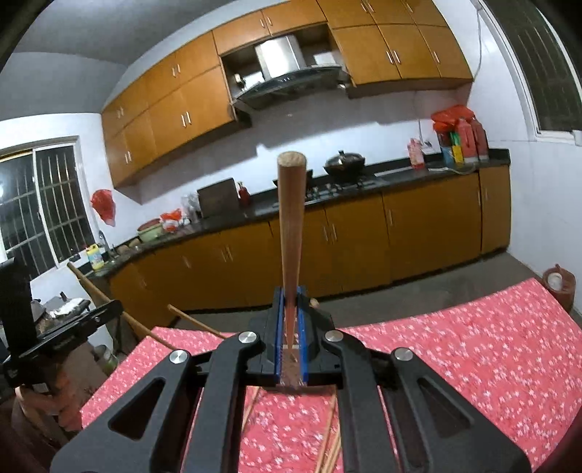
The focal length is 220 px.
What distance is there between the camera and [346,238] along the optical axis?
4.773 feet

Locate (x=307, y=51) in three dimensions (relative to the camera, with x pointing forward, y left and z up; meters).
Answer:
(1.524, -0.154, 1.684)

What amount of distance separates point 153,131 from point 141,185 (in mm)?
894

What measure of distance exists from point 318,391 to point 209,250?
148.5cm

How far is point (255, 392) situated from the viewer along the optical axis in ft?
1.188

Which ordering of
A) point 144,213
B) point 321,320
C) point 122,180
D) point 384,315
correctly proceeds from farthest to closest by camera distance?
point 144,213 → point 122,180 → point 384,315 → point 321,320

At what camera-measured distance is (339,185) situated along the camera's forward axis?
1.582 metres

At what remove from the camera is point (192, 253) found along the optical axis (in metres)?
1.685

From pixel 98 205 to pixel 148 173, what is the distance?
0.666 m

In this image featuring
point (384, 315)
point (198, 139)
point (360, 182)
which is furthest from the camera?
point (198, 139)

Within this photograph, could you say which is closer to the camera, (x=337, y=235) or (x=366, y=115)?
(x=337, y=235)

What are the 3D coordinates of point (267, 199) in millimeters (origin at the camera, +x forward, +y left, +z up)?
(2014, 212, 336)

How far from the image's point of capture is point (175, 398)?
0.044 meters

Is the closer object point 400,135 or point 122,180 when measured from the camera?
point 400,135

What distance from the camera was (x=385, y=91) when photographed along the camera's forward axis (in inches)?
59.04

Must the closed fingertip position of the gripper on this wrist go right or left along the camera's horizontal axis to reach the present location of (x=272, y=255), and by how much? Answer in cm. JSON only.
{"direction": "left", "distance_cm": 12.5}

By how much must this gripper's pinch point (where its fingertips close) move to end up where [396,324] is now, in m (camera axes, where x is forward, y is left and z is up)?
(0.314, -0.241, -0.163)

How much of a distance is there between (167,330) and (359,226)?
4.034 feet

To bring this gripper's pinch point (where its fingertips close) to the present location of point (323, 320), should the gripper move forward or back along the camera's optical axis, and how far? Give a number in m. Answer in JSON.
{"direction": "back", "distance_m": 0.041}

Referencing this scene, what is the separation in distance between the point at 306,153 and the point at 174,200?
149.0 centimetres

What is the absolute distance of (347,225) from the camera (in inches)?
56.09

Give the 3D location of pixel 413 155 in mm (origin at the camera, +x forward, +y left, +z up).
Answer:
(1608, -1035, 685)

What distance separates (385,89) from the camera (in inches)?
56.44

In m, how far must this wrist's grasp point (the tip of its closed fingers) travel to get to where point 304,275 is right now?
1.489

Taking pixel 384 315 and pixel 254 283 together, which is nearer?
pixel 384 315

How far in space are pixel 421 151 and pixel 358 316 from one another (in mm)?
1440

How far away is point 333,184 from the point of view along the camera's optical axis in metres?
1.636
